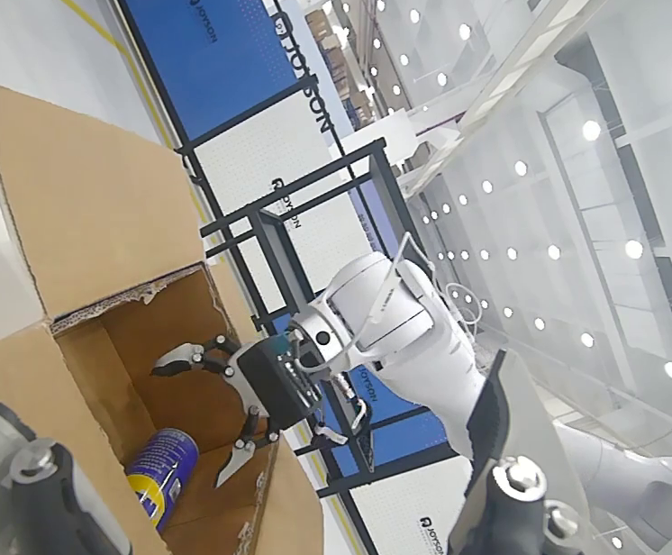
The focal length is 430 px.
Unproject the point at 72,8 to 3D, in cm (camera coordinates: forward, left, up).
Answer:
(257.8, 158.3, 163.7)

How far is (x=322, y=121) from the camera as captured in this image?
127.97 inches

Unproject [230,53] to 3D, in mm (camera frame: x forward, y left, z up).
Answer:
(3263, 772, 1625)

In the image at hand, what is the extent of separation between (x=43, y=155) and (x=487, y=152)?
658.9 cm

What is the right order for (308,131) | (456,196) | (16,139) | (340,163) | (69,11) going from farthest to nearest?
(456,196) > (308,131) > (69,11) > (340,163) > (16,139)

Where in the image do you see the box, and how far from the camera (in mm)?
(85, 212), 256 mm

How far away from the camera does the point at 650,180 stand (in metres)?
4.59

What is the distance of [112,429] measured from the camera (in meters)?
0.43

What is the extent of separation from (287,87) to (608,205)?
373.2cm

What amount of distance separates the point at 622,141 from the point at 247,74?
12.484 ft

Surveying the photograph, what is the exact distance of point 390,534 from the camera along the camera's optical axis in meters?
3.05

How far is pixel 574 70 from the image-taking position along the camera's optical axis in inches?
192.36

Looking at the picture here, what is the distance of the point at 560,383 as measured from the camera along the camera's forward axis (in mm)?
6258

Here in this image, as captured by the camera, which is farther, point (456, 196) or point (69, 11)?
point (456, 196)

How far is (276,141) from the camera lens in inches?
128.55

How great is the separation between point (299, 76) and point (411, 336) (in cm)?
319.7

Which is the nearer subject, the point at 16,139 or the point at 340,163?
the point at 16,139

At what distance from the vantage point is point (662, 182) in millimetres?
4487
